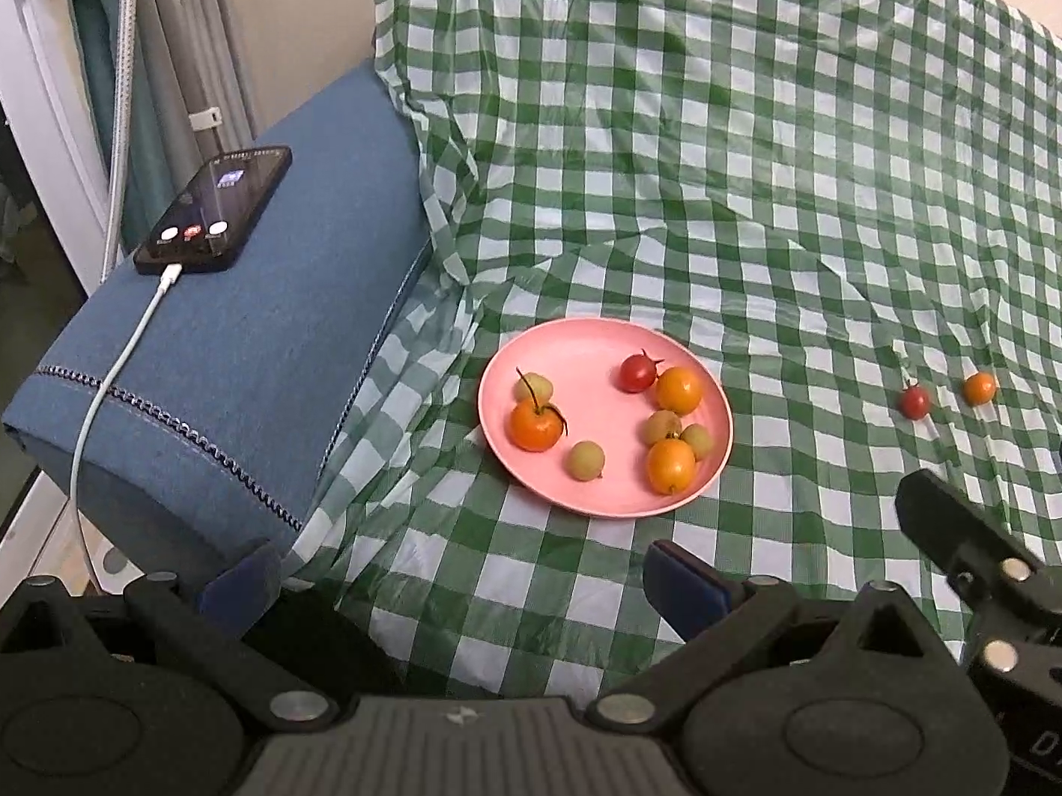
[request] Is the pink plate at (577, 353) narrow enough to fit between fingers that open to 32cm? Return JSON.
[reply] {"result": true}
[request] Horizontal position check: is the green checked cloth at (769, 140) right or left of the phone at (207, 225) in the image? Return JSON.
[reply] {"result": "right"}
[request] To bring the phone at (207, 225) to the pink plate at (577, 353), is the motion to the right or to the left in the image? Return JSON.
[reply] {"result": "right"}
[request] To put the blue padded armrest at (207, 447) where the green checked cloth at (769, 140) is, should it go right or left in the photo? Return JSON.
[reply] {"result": "right"}
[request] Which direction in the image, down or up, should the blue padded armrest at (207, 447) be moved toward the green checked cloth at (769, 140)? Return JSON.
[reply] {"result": "up"}
